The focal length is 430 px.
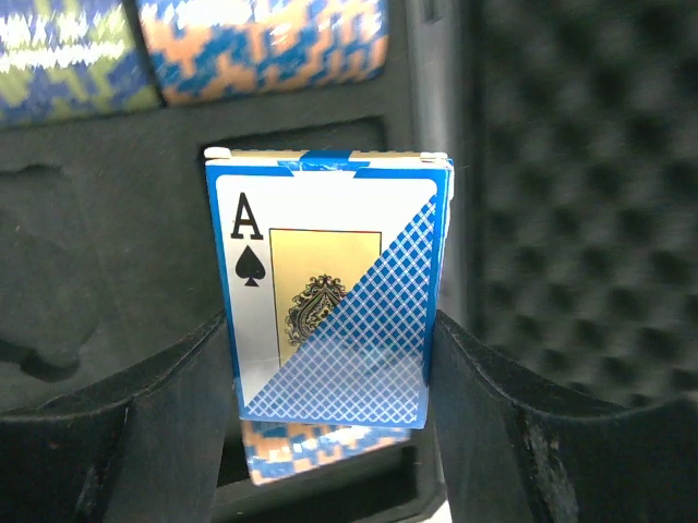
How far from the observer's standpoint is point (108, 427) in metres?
0.065

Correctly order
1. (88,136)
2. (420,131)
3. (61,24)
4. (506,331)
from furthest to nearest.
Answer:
(506,331)
(420,131)
(88,136)
(61,24)

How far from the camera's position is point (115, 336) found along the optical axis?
164mm

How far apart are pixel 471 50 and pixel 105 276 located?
5.89 inches

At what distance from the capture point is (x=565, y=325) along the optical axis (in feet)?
0.597

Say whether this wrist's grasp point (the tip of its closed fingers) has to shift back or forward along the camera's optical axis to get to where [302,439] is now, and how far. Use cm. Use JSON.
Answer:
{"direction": "forward", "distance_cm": 2.2}

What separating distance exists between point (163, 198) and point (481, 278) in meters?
0.130

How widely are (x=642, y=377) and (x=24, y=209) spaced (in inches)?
9.53

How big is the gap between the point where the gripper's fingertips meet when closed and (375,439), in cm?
6.4

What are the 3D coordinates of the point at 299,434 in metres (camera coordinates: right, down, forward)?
(-0.021, 0.068, 0.171)

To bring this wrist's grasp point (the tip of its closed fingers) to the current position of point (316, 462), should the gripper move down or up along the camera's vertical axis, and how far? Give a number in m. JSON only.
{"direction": "down", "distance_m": 0.063}

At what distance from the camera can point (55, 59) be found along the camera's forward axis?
0.109 metres

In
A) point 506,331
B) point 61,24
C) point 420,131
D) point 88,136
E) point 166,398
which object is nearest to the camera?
point 166,398

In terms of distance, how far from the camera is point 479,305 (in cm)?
19.2

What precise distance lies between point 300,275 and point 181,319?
0.062m

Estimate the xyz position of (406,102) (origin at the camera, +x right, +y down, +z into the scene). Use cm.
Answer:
(1.9, -5.7, 15.1)

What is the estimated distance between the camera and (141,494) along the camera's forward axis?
0.245ft

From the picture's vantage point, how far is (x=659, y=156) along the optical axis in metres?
0.143

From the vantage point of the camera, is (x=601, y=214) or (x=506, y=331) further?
(x=506, y=331)

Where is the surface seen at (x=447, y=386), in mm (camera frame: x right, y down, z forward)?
(25, 32, 113)

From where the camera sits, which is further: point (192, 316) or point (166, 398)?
point (192, 316)

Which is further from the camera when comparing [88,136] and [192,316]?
[192,316]

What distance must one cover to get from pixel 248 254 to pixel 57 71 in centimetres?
6.8

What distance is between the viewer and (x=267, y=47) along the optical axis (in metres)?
0.121

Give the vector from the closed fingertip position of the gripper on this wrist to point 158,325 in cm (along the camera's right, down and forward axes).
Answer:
(-6.5, 0.3, 0.7)

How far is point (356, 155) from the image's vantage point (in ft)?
0.370

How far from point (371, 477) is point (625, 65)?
0.225 meters
